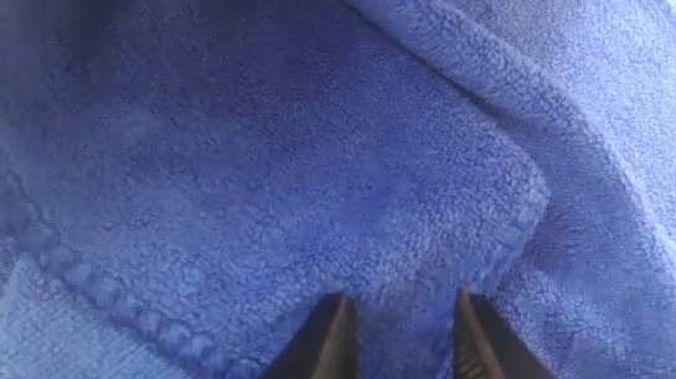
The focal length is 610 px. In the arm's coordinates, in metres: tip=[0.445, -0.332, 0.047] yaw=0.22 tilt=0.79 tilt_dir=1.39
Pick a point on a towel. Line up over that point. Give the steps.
Towel: at (373, 129)
Spot straight below the gripper: (373, 344)
Gap right in the picture ≈ 0.001 m
Gap up in the picture ≈ 0.054 m
Picture right, in the arm's axes = (cos(yaw), sin(yaw)) = (cos(0.22), sin(0.22)) = (0.976, 0.218)
Picture up, in the arm's axes = (-sin(yaw), cos(yaw)) = (-0.218, 0.976)
Move = gap right × picture right + gap up × picture up = 0.001 × (0.976, 0.218) + 0.054 × (-0.218, 0.976) = (-0.011, 0.053) m
Goal = tip + move = (0.445, -0.332) + (-0.011, 0.053) = (0.434, -0.279) m
Distance to move = √((-0.011)² + 0.053²) = 0.054 m
Lined up to begin with (within 0.02 m)? 0.054 ≥ 0.02, so no
